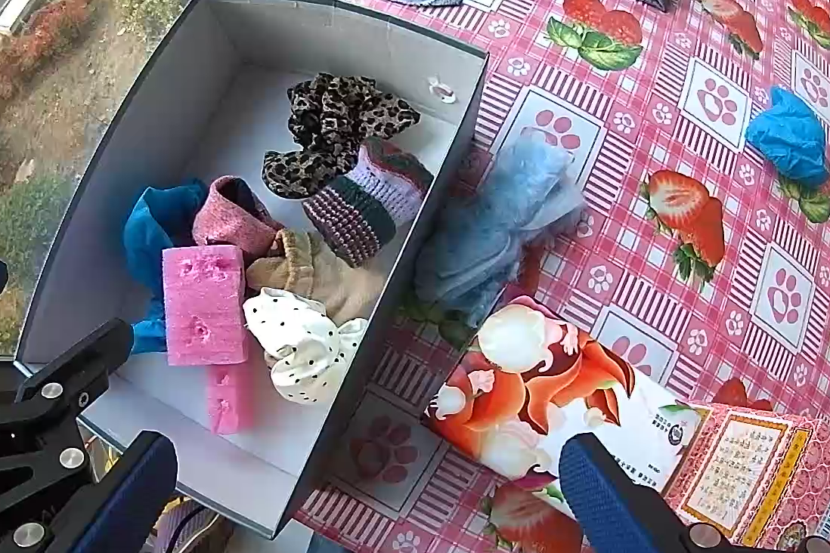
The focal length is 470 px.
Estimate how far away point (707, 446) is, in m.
0.22
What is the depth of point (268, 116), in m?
0.34
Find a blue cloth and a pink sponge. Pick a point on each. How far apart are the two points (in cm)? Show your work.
Blue cloth: at (158, 223), depth ≈ 26.7 cm
Pink sponge: at (204, 278), depth ≈ 25.5 cm
Difference across the image ≈ 5.1 cm
Depth difference = 26.7 - 25.5 = 1.2 cm
Distance = √(difference across the image² + depth difference²) = √(5.1² + 1.2²) = 5.2 cm
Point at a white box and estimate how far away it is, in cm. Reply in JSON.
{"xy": [204, 107], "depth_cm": 32.7}
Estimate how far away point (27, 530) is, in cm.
6.1
